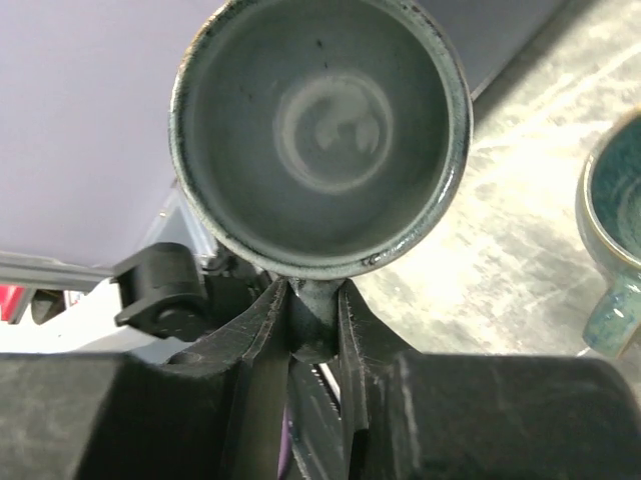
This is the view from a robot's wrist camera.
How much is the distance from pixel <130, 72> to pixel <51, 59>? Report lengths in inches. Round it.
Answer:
3 in.
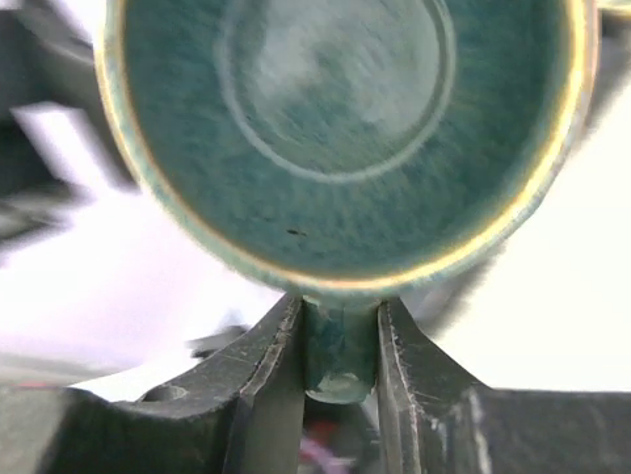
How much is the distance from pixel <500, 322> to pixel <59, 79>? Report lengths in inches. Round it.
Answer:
14 in.
